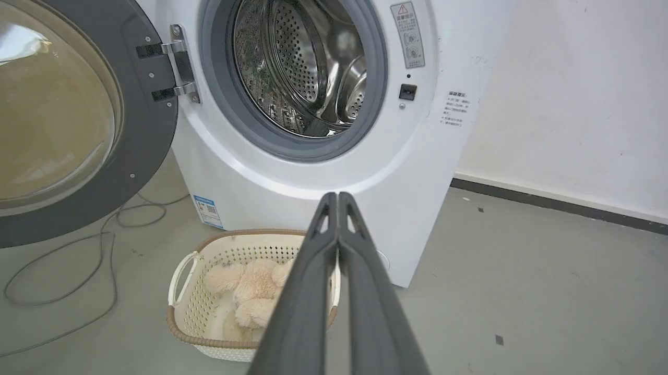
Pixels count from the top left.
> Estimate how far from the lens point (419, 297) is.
It's 635 mm away.
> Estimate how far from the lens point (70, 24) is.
It's 329 mm away.
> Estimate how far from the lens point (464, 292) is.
It's 647 mm away.
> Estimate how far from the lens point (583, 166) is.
It's 773 mm away.
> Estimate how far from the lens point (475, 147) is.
It's 859 mm away.
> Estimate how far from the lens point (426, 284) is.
It's 663 mm away.
